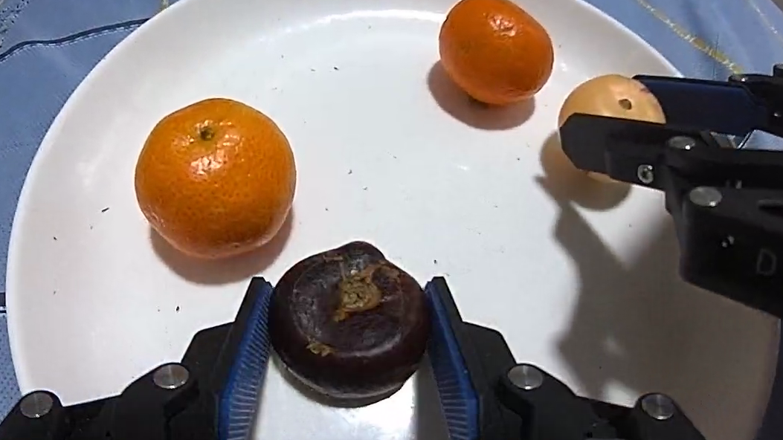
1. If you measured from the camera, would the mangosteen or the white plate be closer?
The mangosteen.
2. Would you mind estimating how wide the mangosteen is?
4.1 centimeters.
